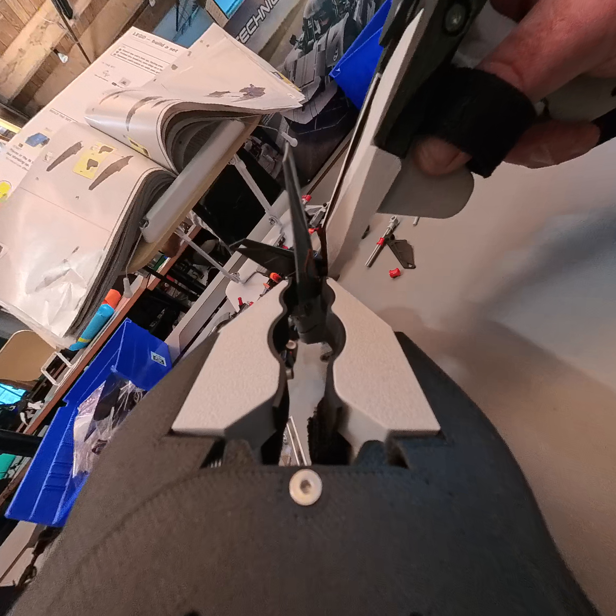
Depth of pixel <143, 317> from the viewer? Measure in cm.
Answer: 194.0 centimeters.
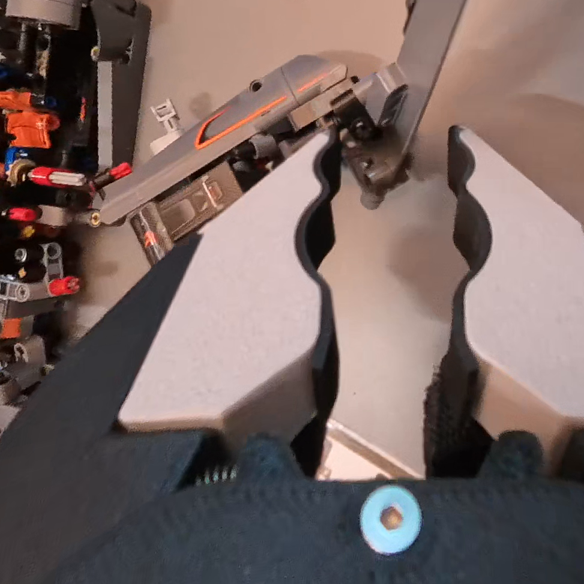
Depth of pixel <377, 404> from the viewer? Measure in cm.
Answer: 19.6 centimeters.
